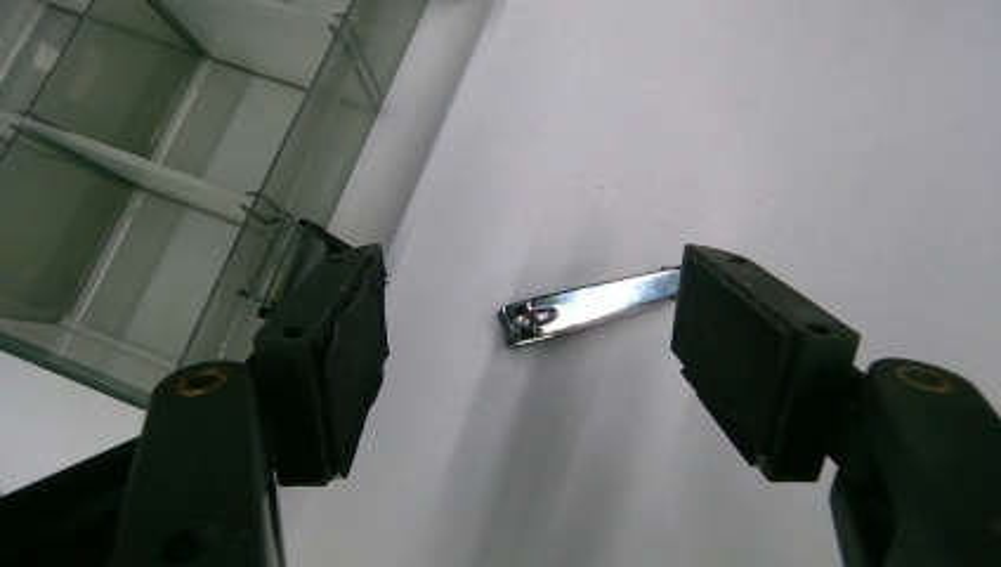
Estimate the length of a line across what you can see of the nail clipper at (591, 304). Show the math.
Real size ≈ 1.1 cm
Edges: (587, 286), (596, 323)
Size in pixels = sqrt((596 - 587)^2 + (323 - 286)^2) = 38 px
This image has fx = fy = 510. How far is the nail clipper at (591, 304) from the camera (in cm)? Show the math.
Distance = focal length * real size / size in pixels = 510 * 1.1 / 38 = 14.8 cm
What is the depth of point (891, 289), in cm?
14.7
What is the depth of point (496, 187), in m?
0.157
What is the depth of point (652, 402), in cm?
14.3
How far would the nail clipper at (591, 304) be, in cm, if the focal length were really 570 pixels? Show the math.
Distance = focal length * real size / size in pixels = 570 * 1.1 / 38 = 16.5 cm
